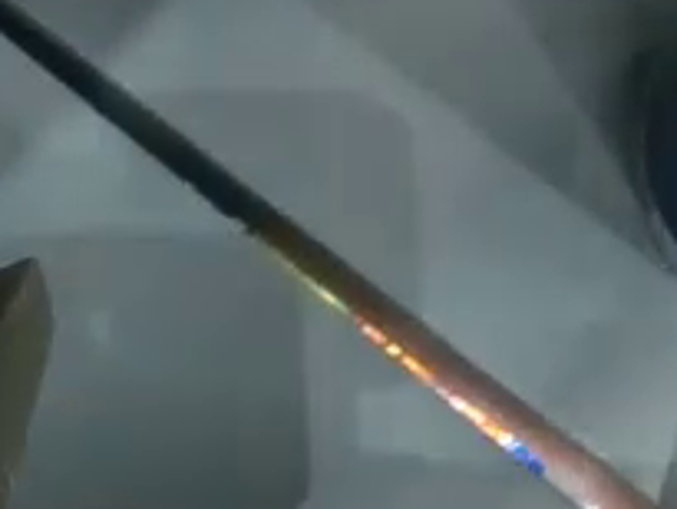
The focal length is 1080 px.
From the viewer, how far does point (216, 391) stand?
166 millimetres

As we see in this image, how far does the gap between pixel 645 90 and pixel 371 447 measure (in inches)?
2.86

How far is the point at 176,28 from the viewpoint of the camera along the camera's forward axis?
18.8cm

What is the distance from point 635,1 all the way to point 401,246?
0.06 m

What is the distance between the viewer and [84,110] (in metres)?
0.18

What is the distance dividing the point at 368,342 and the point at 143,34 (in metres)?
0.07

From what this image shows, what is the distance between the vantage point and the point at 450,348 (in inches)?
6.51

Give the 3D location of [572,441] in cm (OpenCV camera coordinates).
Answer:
(3.5, 2.8, 15.8)

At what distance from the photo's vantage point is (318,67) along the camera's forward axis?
0.601ft

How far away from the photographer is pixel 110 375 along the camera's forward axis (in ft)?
0.55

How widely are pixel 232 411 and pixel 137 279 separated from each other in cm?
2.7

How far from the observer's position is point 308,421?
0.16 m

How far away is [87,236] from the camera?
0.18 m

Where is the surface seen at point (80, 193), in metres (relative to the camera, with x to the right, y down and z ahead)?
(-0.041, -0.009, 0.180)

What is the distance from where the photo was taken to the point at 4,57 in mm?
190

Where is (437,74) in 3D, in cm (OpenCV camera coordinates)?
(1.6, -2.9, 18.1)
